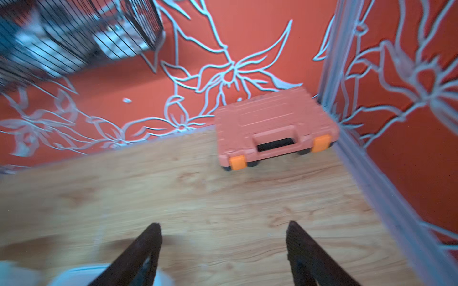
How far do I need to slide sideways to line up with the orange tool case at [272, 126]?
Answer:
The left/right displacement of the orange tool case relative to the tool tip is 11.3 centimetres to the right.
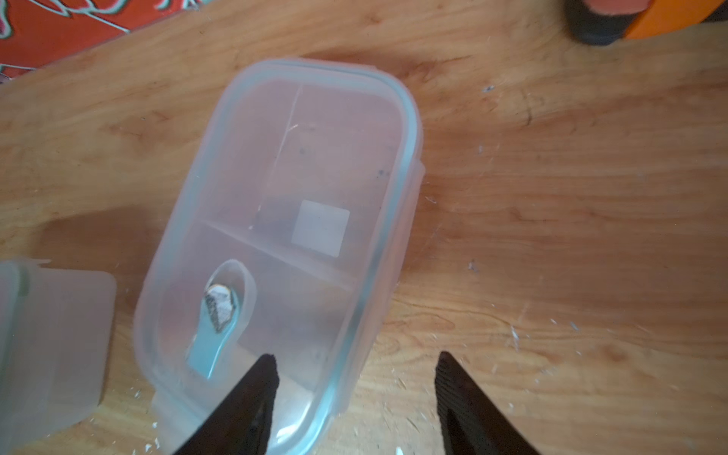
How far do I need to slide sideways to line up with the lunch box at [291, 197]?
Answer:
The left/right displacement of the lunch box relative to the tool tip is 5.7 centimetres to the left.
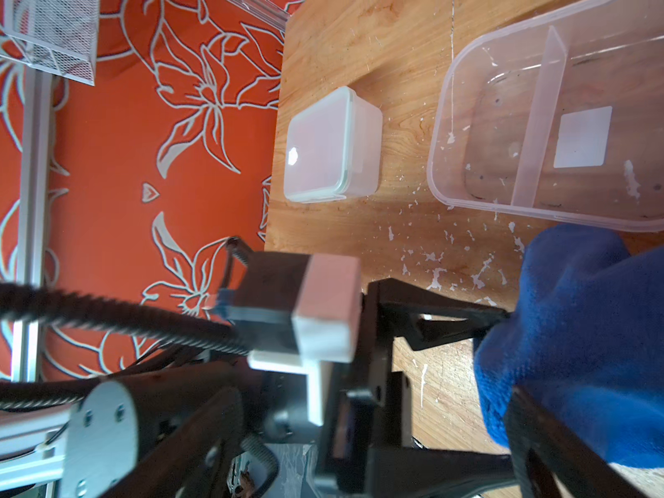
How far do I need to slide sideways to line up with the lidless divided box at [628, 86]?
Answer:
The left/right displacement of the lidless divided box at [628, 86] relative to the tool tip is 19.5 centimetres to the right.
